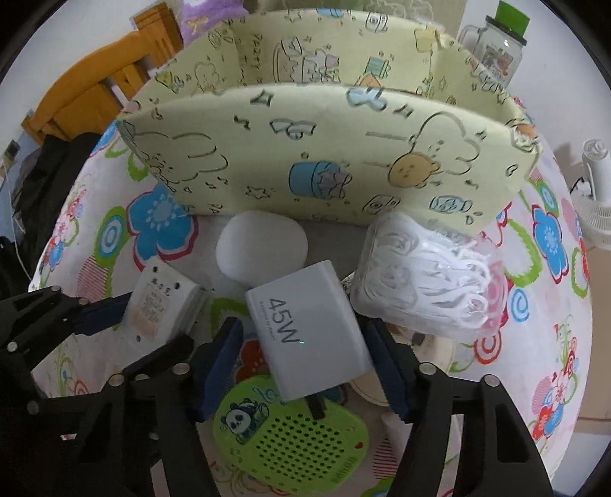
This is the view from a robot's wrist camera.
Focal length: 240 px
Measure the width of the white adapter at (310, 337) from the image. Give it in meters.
0.044

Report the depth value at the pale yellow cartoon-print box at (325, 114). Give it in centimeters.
6.6

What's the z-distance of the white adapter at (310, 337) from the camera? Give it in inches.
3.9

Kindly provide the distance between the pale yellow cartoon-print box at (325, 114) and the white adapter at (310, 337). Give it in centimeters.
8.7

